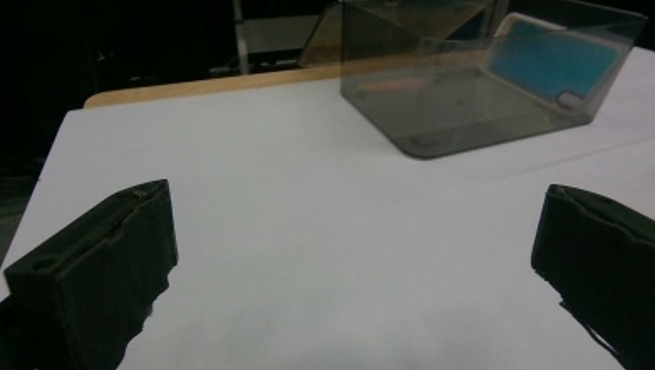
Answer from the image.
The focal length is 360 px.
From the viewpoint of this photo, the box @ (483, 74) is 28 cm away.
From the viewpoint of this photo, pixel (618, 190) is 28 cm away.
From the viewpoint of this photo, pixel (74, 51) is 118 cm away.
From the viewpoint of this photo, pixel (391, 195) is 27 cm away.
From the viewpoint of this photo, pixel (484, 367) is 17 cm away.
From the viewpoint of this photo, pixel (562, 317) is 19 cm away.
